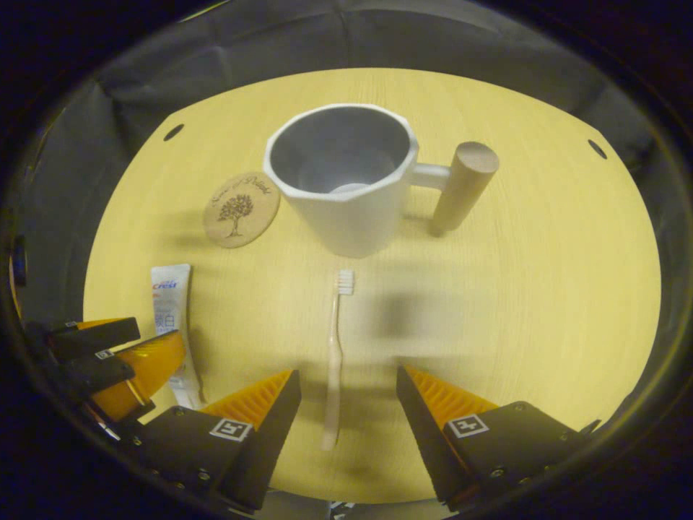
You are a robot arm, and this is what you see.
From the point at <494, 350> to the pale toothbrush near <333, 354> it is 0.135 meters.
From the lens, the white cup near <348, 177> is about 0.187 meters away.
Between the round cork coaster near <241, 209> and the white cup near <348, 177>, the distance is 0.115 meters.
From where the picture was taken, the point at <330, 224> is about 0.123 meters away.
